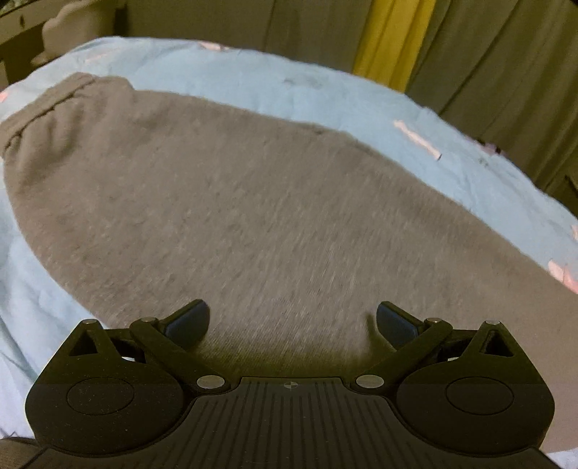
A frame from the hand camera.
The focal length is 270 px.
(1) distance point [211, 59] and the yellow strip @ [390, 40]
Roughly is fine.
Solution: 33in.
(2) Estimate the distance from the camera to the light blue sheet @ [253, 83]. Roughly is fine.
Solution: 14in.
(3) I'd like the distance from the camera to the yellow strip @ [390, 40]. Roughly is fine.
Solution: 31in.
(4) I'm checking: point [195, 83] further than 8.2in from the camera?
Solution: Yes.
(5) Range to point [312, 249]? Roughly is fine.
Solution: 8in.
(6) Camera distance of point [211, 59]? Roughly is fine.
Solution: 15in.
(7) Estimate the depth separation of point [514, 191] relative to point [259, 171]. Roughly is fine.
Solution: 7in.
